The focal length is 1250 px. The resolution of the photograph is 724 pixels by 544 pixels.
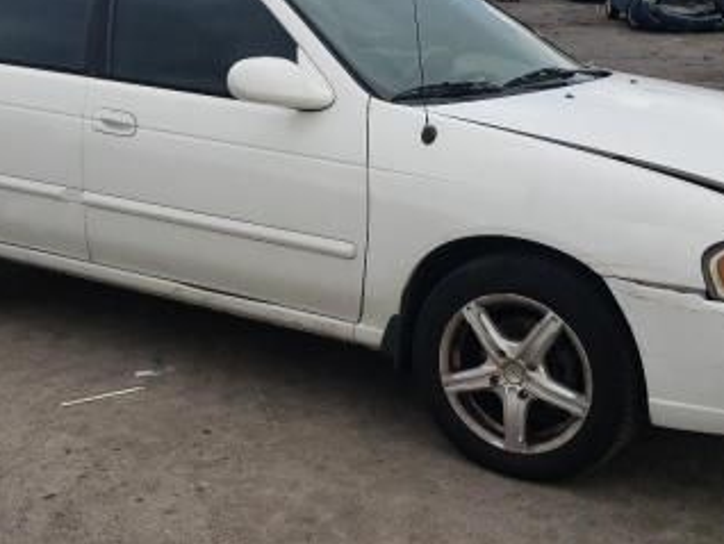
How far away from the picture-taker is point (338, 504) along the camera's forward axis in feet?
12.2

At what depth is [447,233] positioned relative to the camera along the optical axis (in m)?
3.78

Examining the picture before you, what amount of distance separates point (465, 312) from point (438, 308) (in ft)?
0.32

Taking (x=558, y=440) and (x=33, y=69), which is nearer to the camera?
(x=558, y=440)

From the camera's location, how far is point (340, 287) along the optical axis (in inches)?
160

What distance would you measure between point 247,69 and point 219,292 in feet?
2.80

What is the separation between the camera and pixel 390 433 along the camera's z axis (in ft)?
13.8

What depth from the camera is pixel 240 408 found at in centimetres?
440

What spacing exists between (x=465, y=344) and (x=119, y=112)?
1.57m

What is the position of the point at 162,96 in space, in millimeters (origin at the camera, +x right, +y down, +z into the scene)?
(-712, -627, 4408)

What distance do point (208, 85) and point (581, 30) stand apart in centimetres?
1612

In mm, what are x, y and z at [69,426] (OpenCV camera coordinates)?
(-993, 524, 4231)

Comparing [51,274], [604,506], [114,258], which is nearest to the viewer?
[604,506]

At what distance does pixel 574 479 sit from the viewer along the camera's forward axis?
3.82 meters

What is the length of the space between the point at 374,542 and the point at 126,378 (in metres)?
1.54

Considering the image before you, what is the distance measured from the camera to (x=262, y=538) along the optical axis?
3.50m

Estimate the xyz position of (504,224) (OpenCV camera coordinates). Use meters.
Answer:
(0.42, -0.14, 3.66)

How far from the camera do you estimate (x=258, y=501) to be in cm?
371

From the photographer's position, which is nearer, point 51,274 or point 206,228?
point 206,228

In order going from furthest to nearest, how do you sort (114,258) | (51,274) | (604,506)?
(51,274) > (114,258) > (604,506)

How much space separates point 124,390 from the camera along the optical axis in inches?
179

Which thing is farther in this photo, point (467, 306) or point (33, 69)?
point (33, 69)

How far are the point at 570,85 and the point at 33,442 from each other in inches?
87.8
